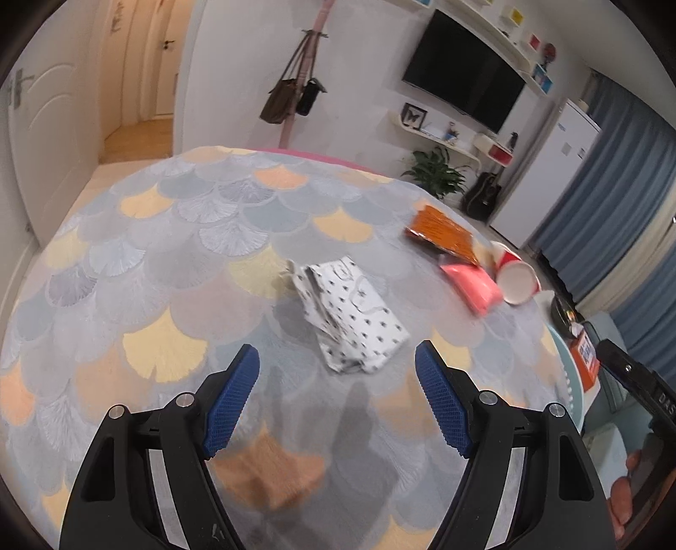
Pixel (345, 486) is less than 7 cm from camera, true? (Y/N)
N

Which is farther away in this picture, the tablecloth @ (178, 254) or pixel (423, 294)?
Pixel (423, 294)

